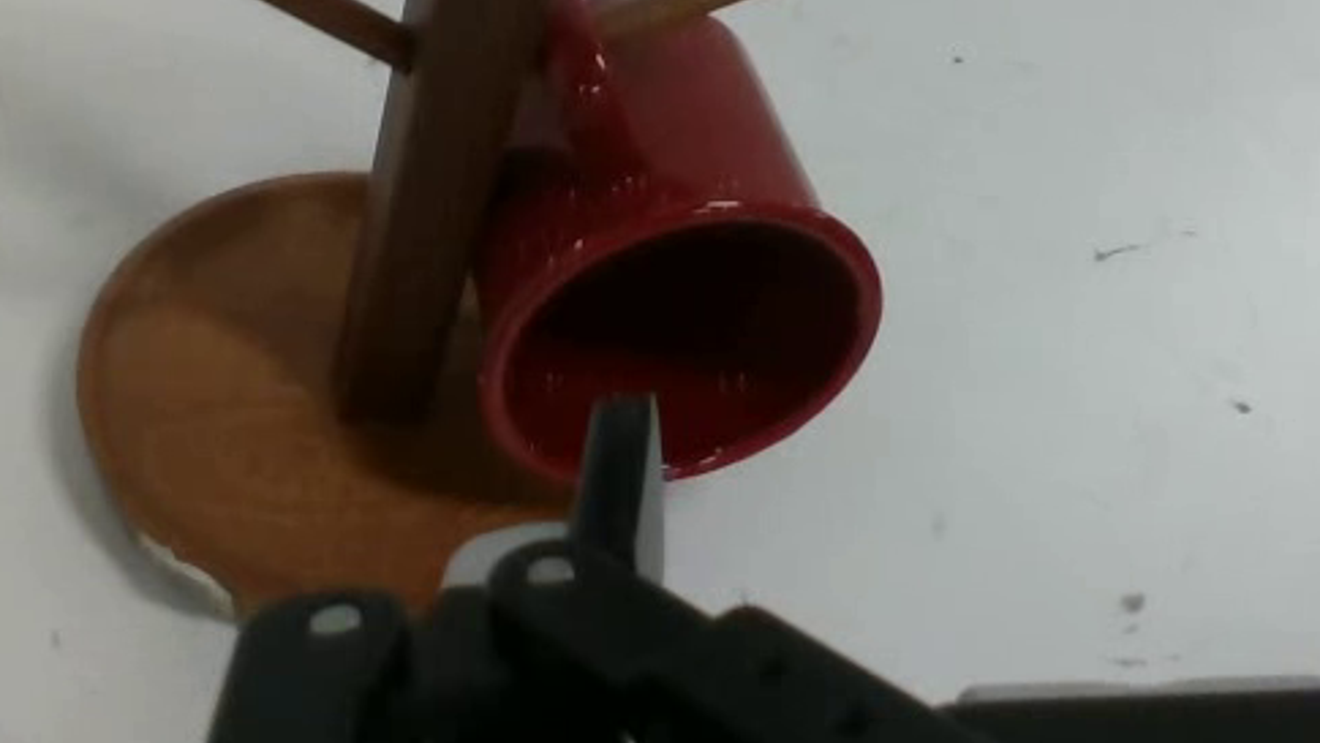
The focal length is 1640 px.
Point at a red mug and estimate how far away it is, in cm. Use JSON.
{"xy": [711, 300], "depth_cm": 44.6}
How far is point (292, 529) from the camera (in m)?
0.409
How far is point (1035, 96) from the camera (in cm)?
63.5
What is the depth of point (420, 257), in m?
0.388
